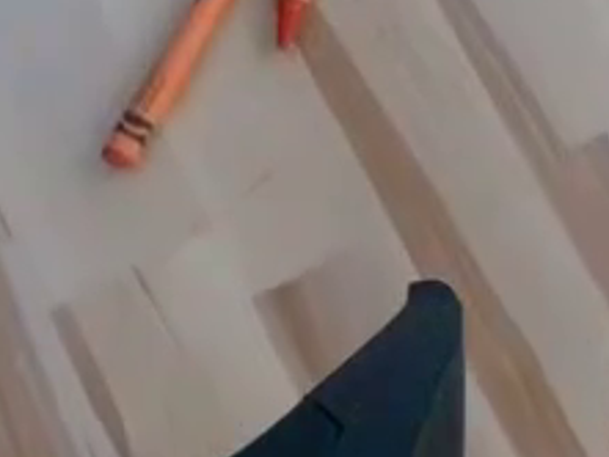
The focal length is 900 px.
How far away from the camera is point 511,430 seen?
0.802ft

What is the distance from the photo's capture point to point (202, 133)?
0.843 feet

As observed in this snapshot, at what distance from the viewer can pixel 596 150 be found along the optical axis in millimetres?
257

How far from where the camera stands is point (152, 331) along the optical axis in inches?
9.79

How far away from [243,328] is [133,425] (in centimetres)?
3.6

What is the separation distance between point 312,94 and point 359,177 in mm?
28

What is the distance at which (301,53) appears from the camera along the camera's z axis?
260 mm

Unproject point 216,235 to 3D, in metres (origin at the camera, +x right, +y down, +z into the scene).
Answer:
(-0.023, 0.001, 0.253)

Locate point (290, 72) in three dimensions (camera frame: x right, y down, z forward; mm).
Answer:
(-3, -45, 260)

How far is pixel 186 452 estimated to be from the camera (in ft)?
0.801

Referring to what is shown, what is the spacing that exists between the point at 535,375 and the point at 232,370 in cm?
8.3

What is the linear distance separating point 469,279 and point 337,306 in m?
0.038

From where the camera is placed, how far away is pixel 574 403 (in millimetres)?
245

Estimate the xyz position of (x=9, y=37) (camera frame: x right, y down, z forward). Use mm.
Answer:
(-79, -53, 261)

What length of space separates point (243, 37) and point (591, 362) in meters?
0.137

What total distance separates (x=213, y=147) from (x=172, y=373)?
0.203 ft

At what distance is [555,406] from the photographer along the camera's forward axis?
9.66 inches

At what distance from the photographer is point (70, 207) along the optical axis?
0.254 metres
